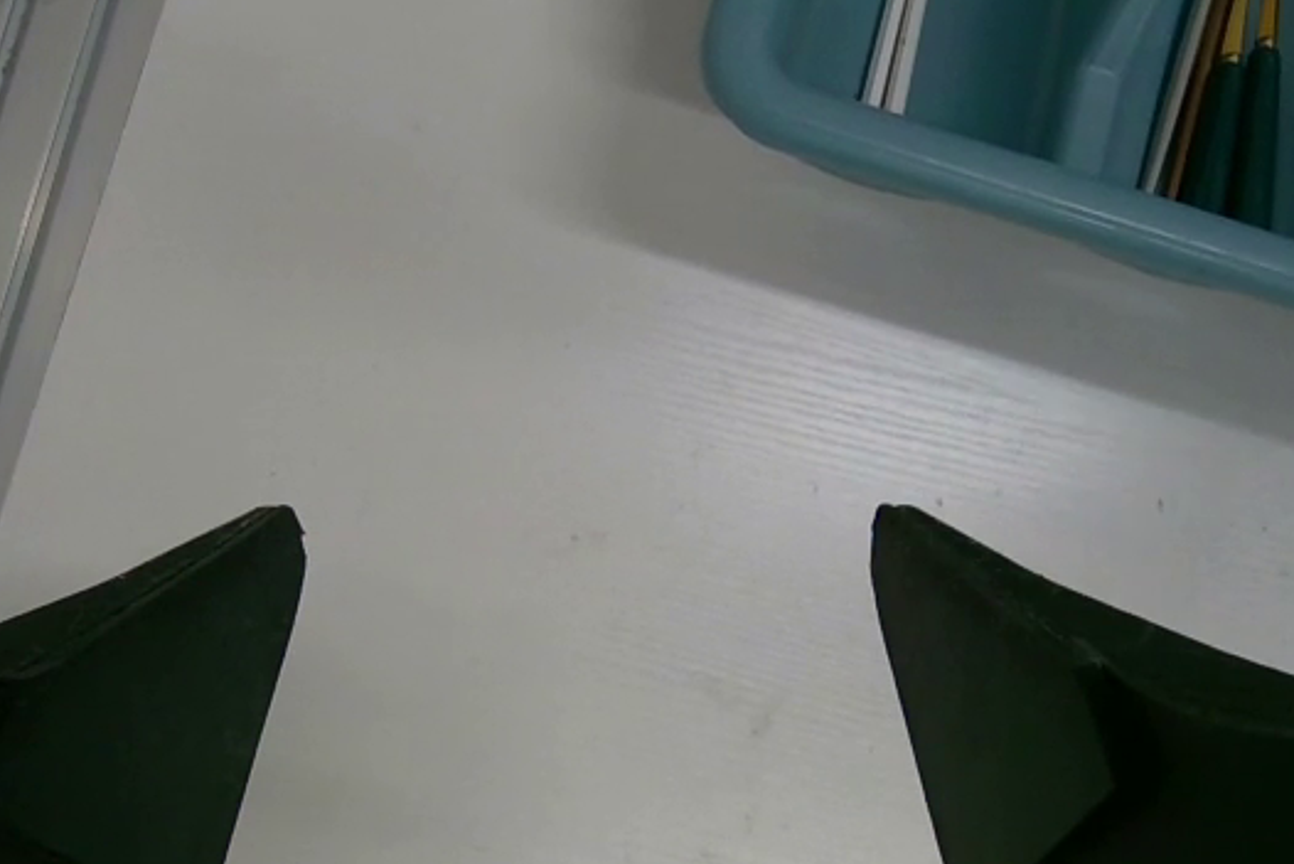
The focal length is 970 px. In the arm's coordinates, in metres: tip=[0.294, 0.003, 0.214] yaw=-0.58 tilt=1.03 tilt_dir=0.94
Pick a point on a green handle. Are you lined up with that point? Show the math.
Green handle: pixel (1253, 193)
Going straight down, the gripper lands at: (553, 544)
Error right in the image ~ 0.265 m
Error up in the image ~ 0.130 m
Image right, in the arm's axes = (cos(yaw), sin(yaw)) = (cos(-0.58), sin(-0.58)) = (0.836, -0.548)
Image up, in the arm's axes = (-sin(yaw), cos(yaw)) = (0.548, 0.836)
Move = error right * image right + error up * image up = 0.265 * (0.836, -0.548) + 0.130 * (0.548, 0.836) = (0.293, -0.037) m
Target = tip + move = (0.294, 0.003) + (0.293, -0.037) = (0.587, -0.034) m
Distance to move = sqrt(0.293**2 + (-0.037)**2) = 0.295 m
Lined up (within 0.02 m)? 0.295 >= 0.02, so no
